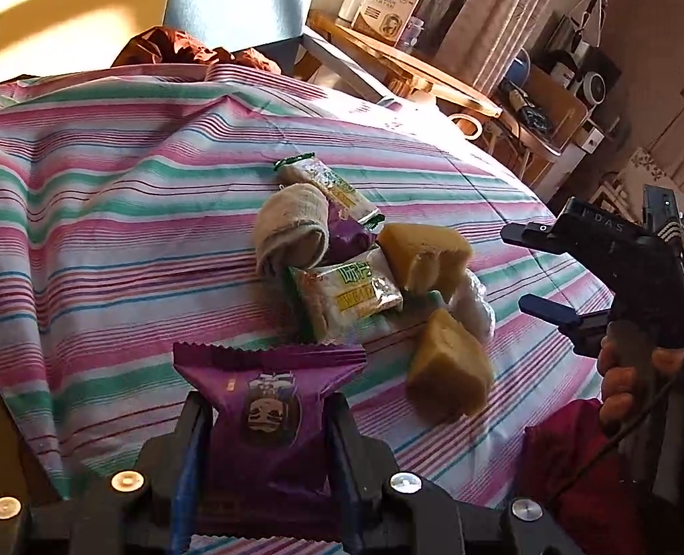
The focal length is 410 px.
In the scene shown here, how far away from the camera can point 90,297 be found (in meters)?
0.210

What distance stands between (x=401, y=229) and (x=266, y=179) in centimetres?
14.0

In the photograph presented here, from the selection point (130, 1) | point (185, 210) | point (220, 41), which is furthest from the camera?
point (220, 41)

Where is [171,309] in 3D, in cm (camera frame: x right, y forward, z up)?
(-10.4, 23.7, -1.9)

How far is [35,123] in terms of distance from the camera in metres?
0.290

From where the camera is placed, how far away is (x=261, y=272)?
28.5cm

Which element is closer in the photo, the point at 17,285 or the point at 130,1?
the point at 17,285

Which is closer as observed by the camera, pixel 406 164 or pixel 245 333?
pixel 245 333

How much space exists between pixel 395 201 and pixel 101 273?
1.112 feet

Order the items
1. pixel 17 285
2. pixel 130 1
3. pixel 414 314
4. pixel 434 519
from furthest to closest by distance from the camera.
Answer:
pixel 130 1
pixel 414 314
pixel 17 285
pixel 434 519

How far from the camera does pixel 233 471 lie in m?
0.095

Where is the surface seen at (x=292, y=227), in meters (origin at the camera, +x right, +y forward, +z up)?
(-0.033, 0.274, 0.034)

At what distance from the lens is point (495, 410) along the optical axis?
316 millimetres

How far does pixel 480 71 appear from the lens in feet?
4.878

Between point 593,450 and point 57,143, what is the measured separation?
535mm

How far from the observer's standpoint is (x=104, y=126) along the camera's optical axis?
32.5cm

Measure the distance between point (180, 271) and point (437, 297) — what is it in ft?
0.767

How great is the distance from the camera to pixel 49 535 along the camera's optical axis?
53 mm

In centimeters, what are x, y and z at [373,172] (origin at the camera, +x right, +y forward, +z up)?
(4.2, 50.1, 12.9)

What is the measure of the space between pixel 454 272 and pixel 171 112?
1.038ft

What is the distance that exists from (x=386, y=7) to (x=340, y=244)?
1.127m

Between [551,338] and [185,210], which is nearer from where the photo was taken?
[185,210]

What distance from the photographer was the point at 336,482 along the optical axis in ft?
0.294
